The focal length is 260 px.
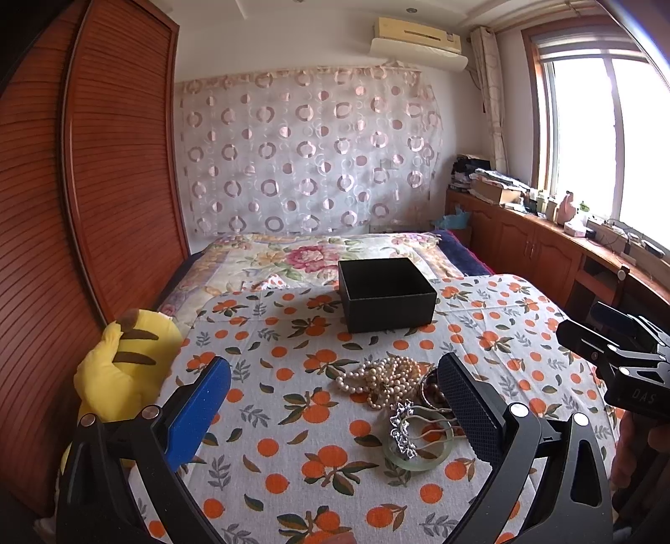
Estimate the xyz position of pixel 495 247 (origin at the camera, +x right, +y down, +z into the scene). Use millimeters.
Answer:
(1176, -273, 1617)

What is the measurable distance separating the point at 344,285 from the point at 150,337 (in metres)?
0.435

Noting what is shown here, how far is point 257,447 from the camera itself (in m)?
0.207

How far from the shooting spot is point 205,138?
5.632 feet

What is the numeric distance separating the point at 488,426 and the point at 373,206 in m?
2.273

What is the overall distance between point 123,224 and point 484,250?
2194mm

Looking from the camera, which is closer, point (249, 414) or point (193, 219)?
point (249, 414)

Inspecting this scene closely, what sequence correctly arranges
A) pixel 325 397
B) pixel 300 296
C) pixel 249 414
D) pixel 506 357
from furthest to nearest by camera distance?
pixel 300 296
pixel 506 357
pixel 325 397
pixel 249 414

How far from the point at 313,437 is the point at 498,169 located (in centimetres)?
236.4

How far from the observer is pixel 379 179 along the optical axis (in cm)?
207.6

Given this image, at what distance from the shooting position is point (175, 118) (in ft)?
5.127

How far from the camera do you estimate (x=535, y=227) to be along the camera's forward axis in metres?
1.197

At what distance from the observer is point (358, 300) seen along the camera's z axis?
1.089 feet

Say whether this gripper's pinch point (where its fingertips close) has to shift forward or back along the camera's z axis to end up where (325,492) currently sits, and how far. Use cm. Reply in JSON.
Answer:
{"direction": "forward", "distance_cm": 3.8}

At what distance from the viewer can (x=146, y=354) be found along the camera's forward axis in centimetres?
42.0

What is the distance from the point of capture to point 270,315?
404 mm

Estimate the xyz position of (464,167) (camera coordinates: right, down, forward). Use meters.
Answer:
(1.152, -1.041, 1.911)

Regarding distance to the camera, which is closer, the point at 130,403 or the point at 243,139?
the point at 130,403

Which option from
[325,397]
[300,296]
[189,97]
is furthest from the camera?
[189,97]

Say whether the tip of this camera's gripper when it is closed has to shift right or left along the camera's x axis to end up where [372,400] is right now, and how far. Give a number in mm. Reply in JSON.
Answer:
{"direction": "right", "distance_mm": 41}

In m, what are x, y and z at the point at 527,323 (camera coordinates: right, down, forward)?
(0.332, 0.067, 0.351)

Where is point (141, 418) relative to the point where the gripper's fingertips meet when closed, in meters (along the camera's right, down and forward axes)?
(-0.060, 0.007, -0.075)

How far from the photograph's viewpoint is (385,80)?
5.397ft

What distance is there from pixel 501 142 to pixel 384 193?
1.197 m

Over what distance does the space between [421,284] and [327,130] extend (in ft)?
6.329

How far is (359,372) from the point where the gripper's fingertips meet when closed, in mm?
177
